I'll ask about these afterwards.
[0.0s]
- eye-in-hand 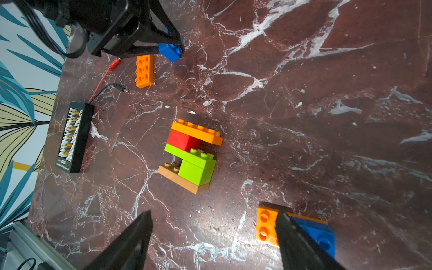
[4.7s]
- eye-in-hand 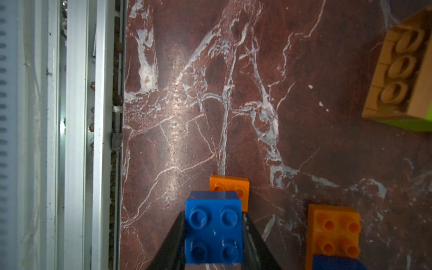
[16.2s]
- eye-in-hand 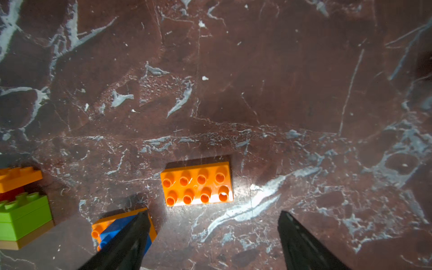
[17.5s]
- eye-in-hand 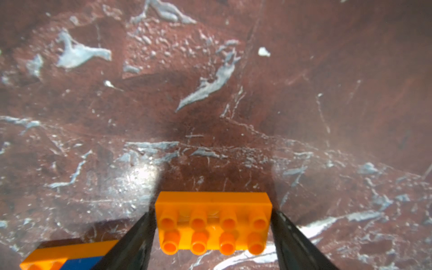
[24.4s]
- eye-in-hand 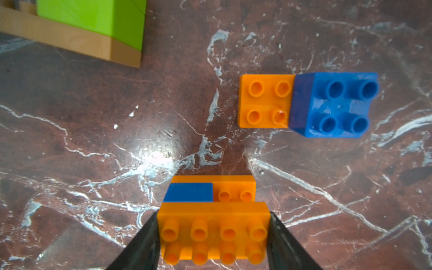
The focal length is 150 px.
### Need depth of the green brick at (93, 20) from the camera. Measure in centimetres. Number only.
6.6

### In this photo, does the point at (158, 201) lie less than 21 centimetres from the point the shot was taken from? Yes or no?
Yes.

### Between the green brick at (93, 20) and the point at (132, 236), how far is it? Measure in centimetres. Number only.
15.2

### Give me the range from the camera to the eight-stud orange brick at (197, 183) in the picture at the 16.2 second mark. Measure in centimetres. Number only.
13.7

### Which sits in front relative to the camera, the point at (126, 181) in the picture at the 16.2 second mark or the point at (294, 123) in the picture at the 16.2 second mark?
point at (294, 123) in the picture at the 16.2 second mark

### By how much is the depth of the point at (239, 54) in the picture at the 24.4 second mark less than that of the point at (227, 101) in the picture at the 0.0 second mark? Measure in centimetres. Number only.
11.2

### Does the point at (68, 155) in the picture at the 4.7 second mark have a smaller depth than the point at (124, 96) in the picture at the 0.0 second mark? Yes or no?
Yes.

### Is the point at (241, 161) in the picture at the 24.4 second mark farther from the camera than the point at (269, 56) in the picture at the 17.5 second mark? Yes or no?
Yes.

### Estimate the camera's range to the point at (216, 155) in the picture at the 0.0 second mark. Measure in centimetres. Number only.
20.6

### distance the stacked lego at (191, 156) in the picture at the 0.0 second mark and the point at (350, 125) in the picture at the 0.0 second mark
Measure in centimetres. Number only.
17.0

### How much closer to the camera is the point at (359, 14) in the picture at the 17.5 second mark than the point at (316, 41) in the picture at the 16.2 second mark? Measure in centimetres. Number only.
4.9

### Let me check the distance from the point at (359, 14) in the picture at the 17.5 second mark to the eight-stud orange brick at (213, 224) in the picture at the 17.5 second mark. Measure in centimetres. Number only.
11.5

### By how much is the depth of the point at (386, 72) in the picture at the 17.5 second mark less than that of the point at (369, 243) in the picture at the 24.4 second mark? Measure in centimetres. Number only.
6.9

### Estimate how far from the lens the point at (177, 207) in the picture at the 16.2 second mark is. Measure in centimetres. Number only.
15.4

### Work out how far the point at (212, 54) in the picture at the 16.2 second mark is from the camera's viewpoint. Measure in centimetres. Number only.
12.8

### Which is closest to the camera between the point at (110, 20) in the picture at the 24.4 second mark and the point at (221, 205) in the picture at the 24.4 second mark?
point at (110, 20) in the picture at the 24.4 second mark

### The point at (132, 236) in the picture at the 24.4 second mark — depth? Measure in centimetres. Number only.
13.7

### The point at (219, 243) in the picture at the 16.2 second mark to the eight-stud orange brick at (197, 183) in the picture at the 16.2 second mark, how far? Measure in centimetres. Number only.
6.7

